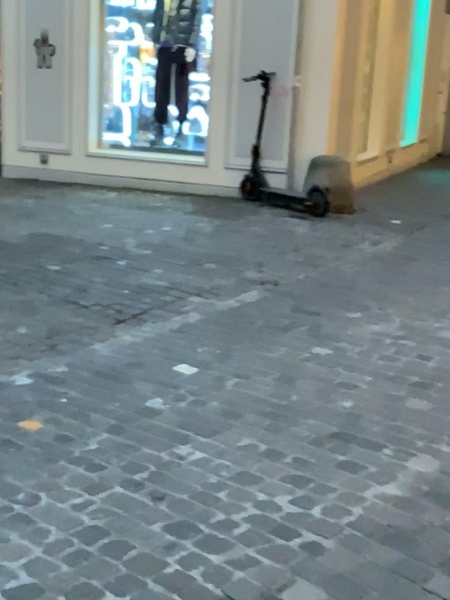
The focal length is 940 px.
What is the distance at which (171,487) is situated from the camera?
9.64ft

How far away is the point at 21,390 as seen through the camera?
3.76 m

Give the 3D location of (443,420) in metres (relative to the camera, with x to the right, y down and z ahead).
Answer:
(0.81, 0.45, 3.57)

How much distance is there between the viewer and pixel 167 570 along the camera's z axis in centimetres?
245

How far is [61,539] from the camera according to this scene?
258cm

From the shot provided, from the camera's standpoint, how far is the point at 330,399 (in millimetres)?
3770

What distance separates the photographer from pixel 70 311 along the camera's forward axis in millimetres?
4924

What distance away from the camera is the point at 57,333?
4.54 meters

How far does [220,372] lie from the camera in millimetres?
4061

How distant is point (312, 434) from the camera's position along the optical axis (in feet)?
11.2
